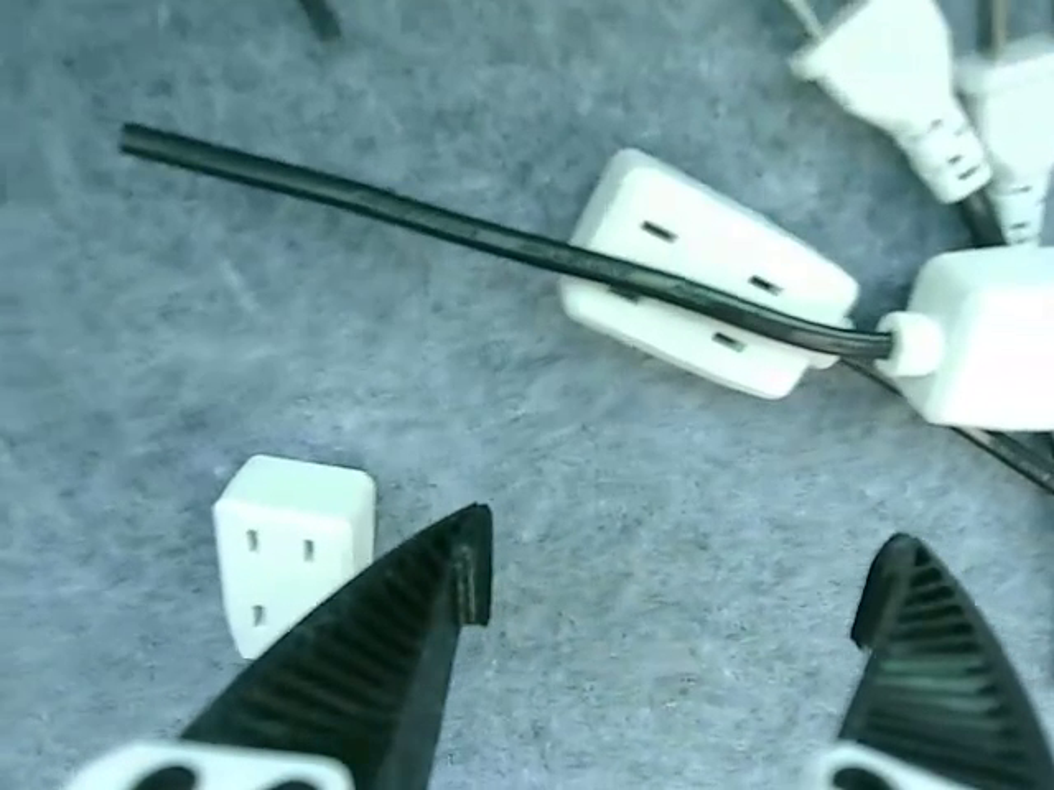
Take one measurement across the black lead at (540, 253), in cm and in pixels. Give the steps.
Physical span ≈ 13.9 cm
Opposite edges: (120, 132), (887, 353)
Apparent span = √((887 − 120)² + (353 − 132)²) = 798 px
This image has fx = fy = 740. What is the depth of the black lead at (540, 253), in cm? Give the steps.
Depth = focal length × physical span / apparent span = 740 × 13.9 / 798 = 12.9 cm
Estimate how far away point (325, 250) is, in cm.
14.6
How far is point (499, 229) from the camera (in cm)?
12.9
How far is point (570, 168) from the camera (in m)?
0.142
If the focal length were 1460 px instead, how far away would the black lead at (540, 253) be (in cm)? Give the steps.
Depth = focal length × physical span / apparent span = 1460 × 13.9 / 798 = 25.4 cm
